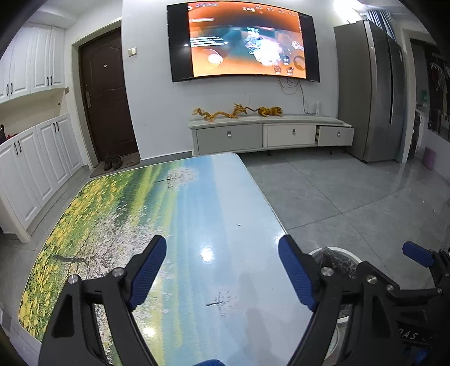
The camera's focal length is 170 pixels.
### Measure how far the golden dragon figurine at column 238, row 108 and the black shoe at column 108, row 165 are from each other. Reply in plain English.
It's about 1675 millimeters.

